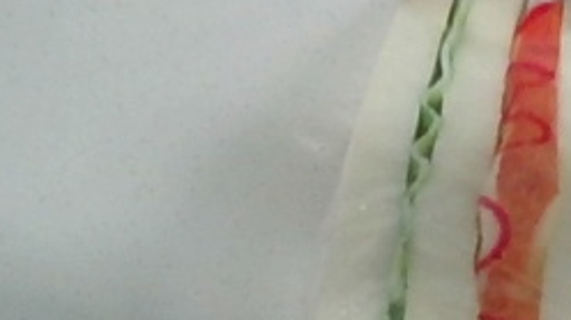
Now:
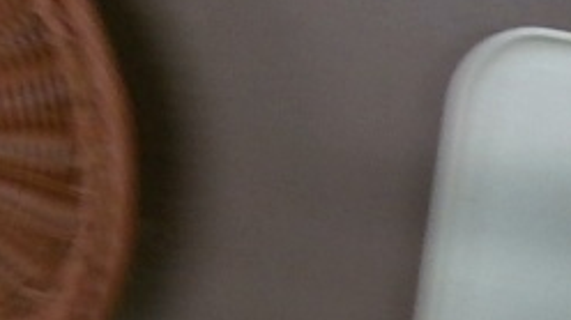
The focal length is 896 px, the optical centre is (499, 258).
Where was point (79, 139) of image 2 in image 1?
out of view
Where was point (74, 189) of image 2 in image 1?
out of view
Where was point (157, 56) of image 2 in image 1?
out of view
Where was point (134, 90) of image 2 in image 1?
out of view
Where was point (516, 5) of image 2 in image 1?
out of view
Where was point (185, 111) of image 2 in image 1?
out of view
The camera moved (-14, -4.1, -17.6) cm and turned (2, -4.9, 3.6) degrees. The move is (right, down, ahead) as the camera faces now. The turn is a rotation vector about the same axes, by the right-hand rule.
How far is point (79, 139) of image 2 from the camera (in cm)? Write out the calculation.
Same point in image 1: out of view, so can't triangulate
Depth by eye ≈ 38.0 cm
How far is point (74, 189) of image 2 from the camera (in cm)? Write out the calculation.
Same point in image 1: out of view, so can't triangulate
Depth by eye ≈ 38.7 cm
